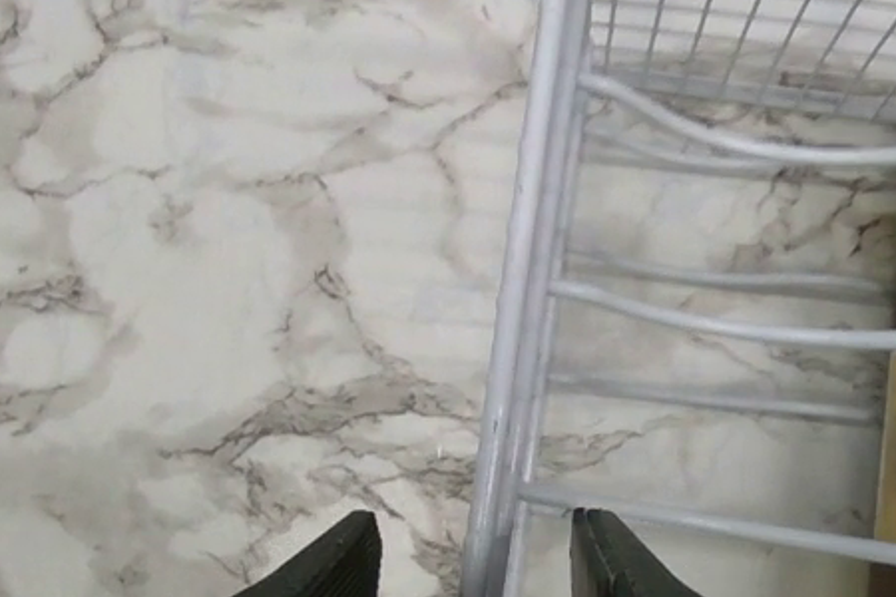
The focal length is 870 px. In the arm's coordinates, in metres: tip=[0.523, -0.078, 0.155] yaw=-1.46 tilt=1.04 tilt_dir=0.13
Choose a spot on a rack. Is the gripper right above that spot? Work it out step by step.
Rack: at (727, 38)
Where the gripper would land: (500, 543)
Error right in the image ≈ 0.079 m
Error up in the image ≈ 0.171 m
Image right, in the arm's axes = (cos(yaw), sin(yaw)) = (cos(-1.46), sin(-1.46)) = (0.111, -0.994)
Image up, in the arm's axes = (-sin(yaw), cos(yaw)) = (0.994, 0.111)
Move = error right × image right + error up × image up = 0.079 × (0.111, -0.994) + 0.171 × (0.994, 0.111) = (0.179, -0.060) m
Goal = tip + move = (0.523, -0.078) + (0.179, -0.060) = (0.702, -0.138) m
Distance to move = √(0.179² + (-0.060)²) = 0.189 m
Lined up (within 0.02 m)? 0.189 ≥ 0.02, so no
